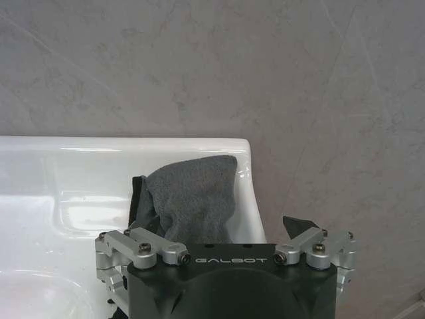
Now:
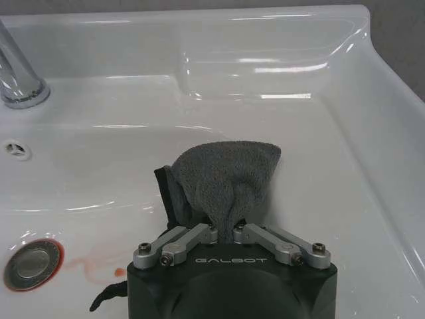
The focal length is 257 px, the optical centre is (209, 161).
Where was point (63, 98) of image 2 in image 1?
out of view
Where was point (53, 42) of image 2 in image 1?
out of view
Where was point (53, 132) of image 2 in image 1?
out of view
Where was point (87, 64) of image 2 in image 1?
out of view
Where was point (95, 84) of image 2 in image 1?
out of view
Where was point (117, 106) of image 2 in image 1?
out of view
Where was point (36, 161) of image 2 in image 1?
out of view
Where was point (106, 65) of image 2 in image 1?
out of view
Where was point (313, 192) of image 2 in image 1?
out of view
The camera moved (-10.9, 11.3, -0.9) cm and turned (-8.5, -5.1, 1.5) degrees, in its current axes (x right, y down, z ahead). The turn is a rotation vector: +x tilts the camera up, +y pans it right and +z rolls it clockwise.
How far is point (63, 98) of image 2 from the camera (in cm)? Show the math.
In image 1: out of view, so can't triangulate
Estimated depth ~ 28.3 cm
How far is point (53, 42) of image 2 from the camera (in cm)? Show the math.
In image 1: out of view, so can't triangulate
Estimated depth ~ 27.3 cm
